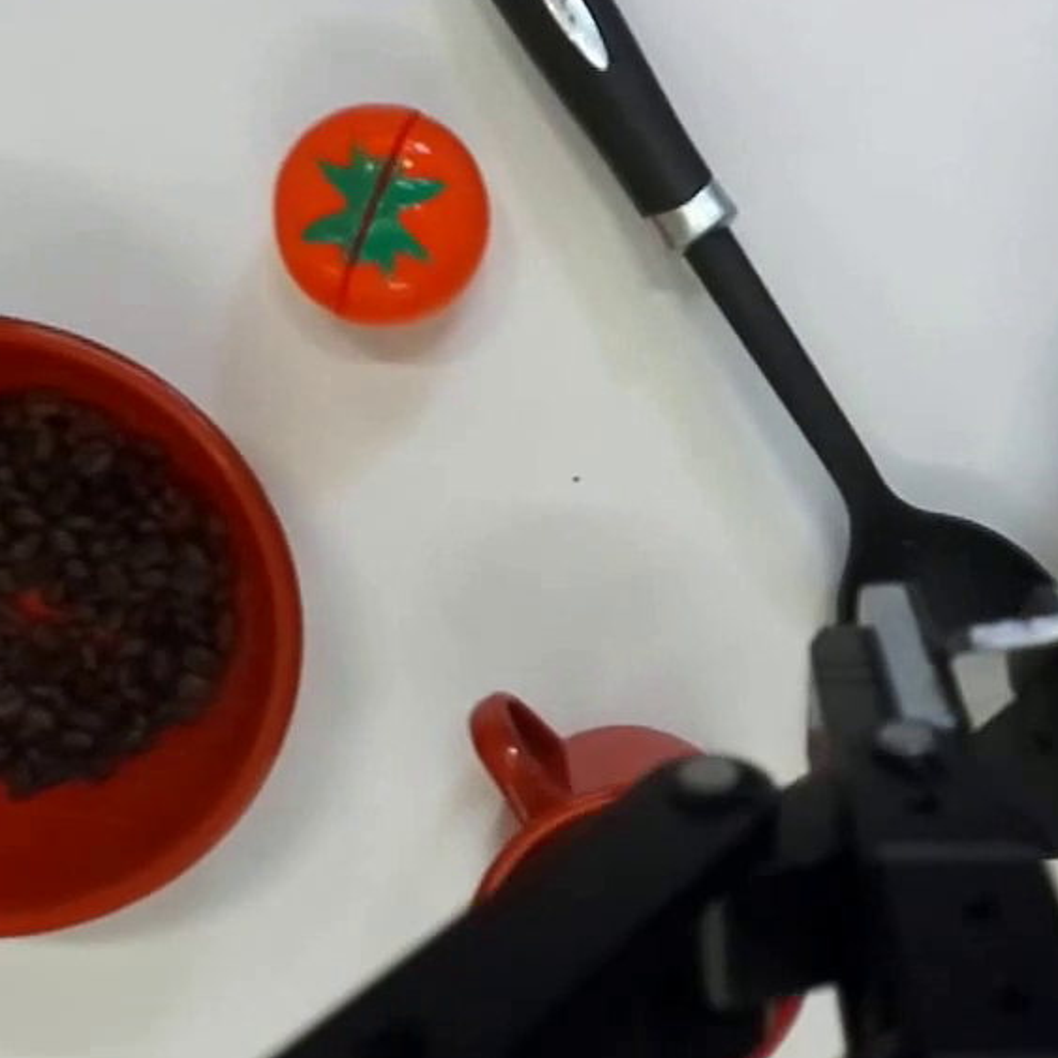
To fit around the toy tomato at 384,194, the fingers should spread fifty-six millimetres.
